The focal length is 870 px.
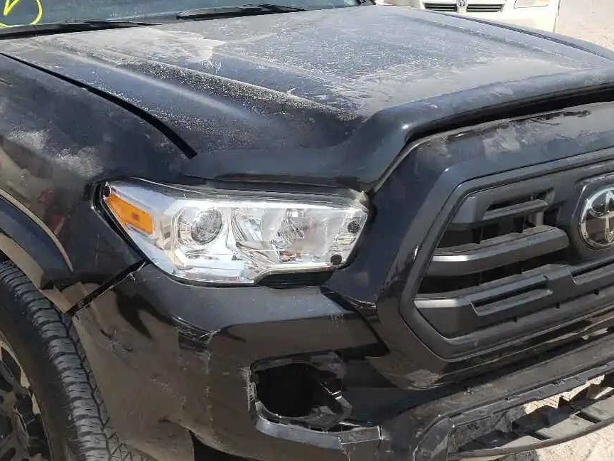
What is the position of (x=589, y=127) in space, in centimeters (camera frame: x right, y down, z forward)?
(68, -25, 217)

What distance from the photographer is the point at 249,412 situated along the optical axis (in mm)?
1847

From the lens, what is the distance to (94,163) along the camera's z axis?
1.99 m

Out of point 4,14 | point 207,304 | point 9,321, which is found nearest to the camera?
point 207,304

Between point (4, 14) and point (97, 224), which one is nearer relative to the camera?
point (97, 224)

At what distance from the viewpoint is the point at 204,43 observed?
266 cm

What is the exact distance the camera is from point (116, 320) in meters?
1.92

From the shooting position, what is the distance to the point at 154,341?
6.10ft

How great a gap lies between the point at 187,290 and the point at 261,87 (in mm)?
612

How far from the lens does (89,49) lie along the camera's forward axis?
255 cm

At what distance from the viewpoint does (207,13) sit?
3121mm

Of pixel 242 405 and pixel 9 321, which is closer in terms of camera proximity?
pixel 242 405

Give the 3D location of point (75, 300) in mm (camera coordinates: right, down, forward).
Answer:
(-533, 161, 1995)

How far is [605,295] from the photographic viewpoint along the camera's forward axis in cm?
219

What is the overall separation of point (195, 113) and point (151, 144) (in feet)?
0.51

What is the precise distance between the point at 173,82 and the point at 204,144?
0.38 metres

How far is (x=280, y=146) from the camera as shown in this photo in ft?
6.32

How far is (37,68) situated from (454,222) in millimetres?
1237

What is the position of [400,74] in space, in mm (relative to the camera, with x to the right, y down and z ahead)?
(243, -407, 2280)

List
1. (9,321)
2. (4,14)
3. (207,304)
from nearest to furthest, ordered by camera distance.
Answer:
(207,304)
(9,321)
(4,14)

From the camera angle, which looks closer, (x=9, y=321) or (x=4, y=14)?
(x=9, y=321)

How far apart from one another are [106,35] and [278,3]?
34.3 inches

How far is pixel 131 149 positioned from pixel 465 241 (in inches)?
30.5
